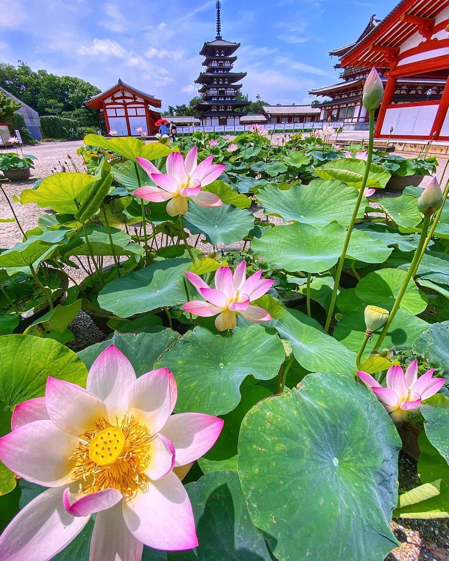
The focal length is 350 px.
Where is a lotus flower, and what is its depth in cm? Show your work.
Pixel: (229, 296)
Opposite edges: (182, 307), (270, 288)
Span in pixels = sqrt((270 - 182)^2 + (307 - 288)^2) = 90 px
Actual span: about 22.4 cm
Depth = focal length * actual span / span in pixels = 350 * 22.4 / 90 = 87.1 cm
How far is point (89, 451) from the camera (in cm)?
52.4
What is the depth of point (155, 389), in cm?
53.4
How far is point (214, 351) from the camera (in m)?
0.897
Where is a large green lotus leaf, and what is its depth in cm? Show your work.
Pixel: (220, 365)
Opposite edges: (177, 382), (282, 343)
Span in pixels = sqrt((282 - 177)^2 + (382 - 343)^2) = 112 px
Actual span: about 26.9 cm
Depth = focal length * actual span / span in pixels = 350 * 26.9 / 112 = 84.1 cm
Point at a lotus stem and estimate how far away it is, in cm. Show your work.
Pixel: (353, 220)
Opposite edges: (326, 331), (373, 109)
Span in pixels = sqrt((373 - 326)^2 + (331 - 109)^2) = 227 px
Actual span: about 56.7 cm
Depth = focal length * actual span / span in pixels = 350 * 56.7 / 227 = 87.4 cm
